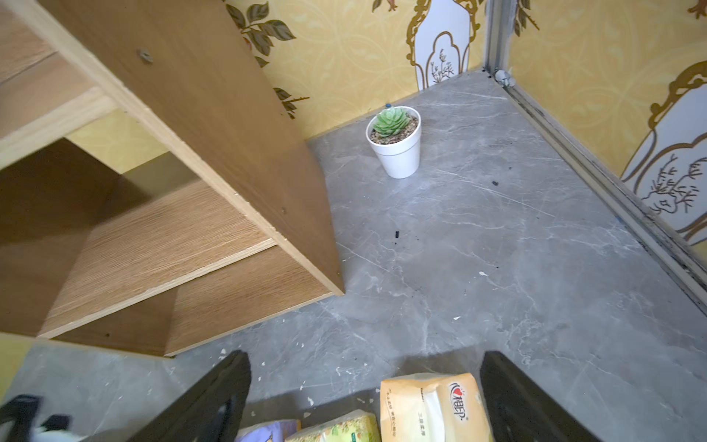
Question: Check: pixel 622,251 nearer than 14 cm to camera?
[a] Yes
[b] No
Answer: [b]

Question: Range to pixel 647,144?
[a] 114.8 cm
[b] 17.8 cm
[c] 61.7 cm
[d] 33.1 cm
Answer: [d]

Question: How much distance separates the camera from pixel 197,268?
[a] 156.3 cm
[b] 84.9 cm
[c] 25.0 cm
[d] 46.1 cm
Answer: [c]

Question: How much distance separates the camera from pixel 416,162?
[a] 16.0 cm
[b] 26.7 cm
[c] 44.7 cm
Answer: [c]

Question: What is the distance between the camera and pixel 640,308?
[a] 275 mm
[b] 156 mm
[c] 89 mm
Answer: [a]

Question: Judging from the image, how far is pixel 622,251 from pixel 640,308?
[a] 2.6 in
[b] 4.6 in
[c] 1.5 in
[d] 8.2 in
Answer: [a]

